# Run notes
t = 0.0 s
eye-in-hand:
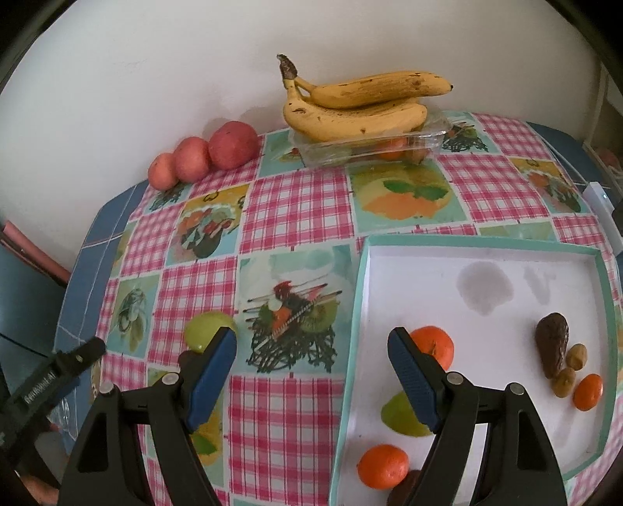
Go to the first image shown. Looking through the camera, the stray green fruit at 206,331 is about 18.6 cm away.
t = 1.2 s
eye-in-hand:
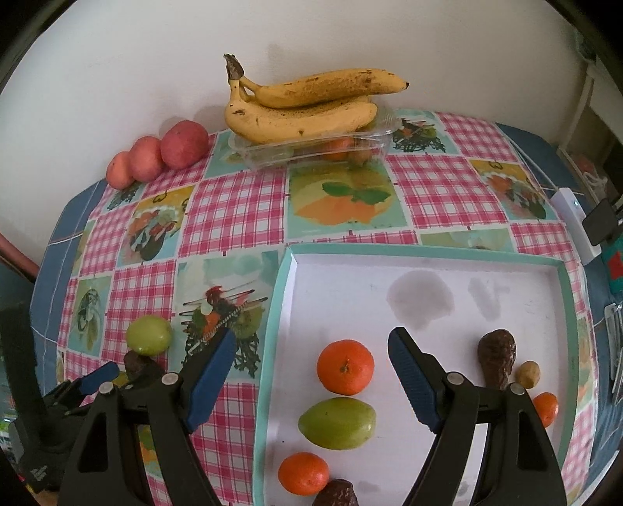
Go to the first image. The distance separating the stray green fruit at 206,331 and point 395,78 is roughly 33.1 cm.
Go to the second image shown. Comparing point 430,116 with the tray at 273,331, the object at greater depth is point 430,116.
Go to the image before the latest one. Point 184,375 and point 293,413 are 13.0 cm apart.
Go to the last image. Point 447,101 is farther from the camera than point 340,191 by 4.4 cm.
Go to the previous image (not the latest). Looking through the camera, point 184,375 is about 7.1 cm away.
